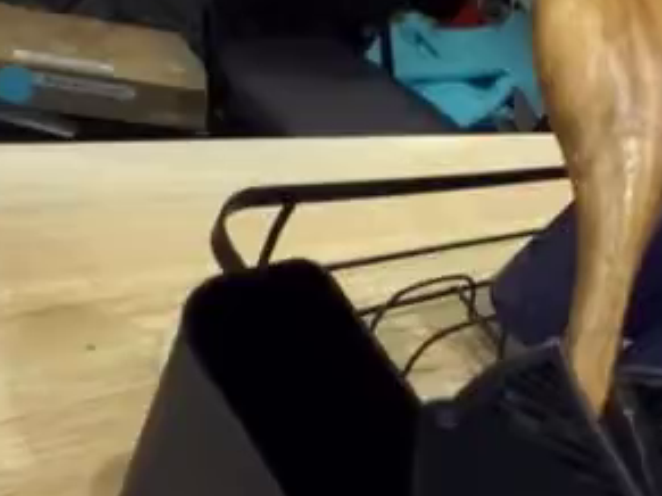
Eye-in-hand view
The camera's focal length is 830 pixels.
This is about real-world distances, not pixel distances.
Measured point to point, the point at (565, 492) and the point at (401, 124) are 5.6ft apart.
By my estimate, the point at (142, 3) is 8.3ft from the camera.
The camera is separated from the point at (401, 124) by 5.9ft.
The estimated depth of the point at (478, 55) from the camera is 7.3ft.
